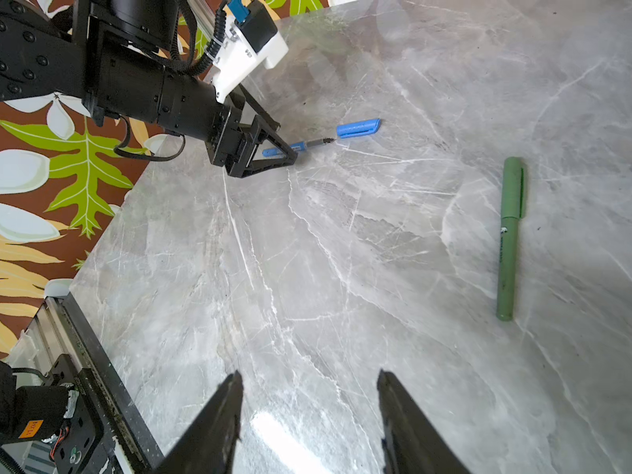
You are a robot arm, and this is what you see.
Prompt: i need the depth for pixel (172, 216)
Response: 48.0 centimeters

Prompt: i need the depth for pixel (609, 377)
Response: 18.1 centimeters

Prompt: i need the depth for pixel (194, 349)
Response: 33.7 centimeters

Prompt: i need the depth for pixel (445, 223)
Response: 26.4 centimeters

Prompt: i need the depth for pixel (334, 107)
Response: 40.0 centimeters

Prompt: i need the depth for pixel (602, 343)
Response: 18.8 centimeters

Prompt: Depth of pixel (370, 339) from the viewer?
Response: 25.1 centimeters

